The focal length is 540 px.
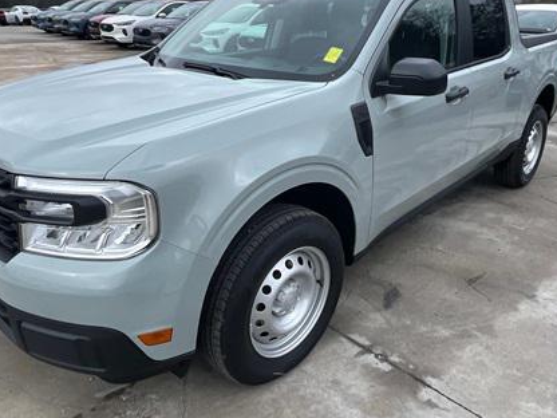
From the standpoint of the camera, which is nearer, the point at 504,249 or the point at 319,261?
the point at 319,261

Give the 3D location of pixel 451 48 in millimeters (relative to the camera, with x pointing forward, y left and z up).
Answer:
(3382, -1115, 1029)

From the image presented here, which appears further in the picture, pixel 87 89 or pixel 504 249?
pixel 504 249

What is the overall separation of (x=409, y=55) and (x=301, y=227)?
49.0 inches

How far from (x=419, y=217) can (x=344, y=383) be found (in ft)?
6.95

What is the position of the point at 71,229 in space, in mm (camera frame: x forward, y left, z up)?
(1874, 707, -69)

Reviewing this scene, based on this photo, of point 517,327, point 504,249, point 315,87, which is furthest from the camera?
point 504,249

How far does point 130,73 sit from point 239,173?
1306 mm

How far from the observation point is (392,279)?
3448 millimetres

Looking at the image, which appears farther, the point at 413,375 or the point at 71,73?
the point at 71,73

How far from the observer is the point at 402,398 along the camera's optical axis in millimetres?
2457

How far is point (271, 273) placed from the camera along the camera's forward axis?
237cm

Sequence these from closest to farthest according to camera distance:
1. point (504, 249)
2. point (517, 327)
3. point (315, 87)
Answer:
point (315, 87), point (517, 327), point (504, 249)

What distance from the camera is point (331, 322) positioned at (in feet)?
9.88

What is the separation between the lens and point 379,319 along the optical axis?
9.96 feet

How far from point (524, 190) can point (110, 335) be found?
14.4 ft

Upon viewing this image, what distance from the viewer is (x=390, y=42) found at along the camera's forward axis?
2.77 m

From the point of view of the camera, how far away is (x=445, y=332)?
115 inches

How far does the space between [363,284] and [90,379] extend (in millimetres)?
1649

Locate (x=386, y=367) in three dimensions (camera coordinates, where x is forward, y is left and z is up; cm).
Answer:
(265, -53, -77)

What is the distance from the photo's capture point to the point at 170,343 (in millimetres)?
1994

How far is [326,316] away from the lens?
2732mm

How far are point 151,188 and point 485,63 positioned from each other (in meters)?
2.84
